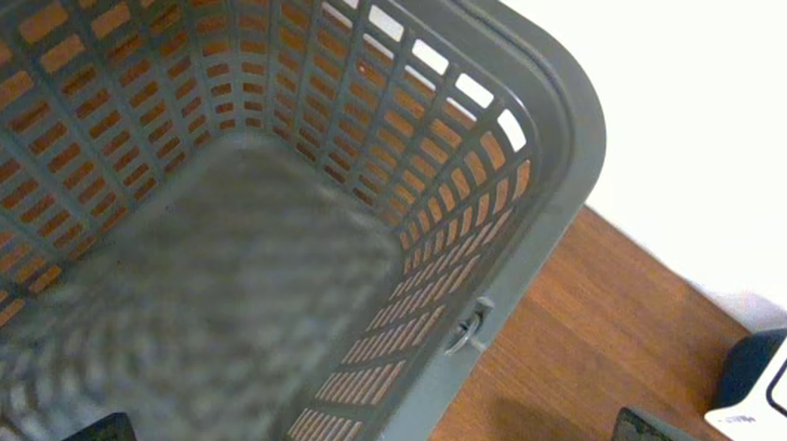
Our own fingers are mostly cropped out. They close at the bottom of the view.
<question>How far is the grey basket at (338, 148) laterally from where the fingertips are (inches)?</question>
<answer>Should be 1.4 in left.</answer>
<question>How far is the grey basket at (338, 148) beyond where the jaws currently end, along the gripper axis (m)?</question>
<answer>The grey basket at (338, 148) is 0.379 m ahead.</answer>
